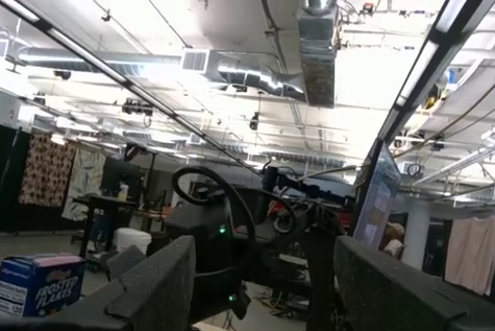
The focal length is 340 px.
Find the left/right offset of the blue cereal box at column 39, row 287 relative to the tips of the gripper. 202mm to the left
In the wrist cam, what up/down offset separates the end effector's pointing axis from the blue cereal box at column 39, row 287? 144mm down
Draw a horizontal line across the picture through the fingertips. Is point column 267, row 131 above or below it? above
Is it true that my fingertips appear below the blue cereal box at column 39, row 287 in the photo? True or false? false
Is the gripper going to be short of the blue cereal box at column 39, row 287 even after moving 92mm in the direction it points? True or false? true
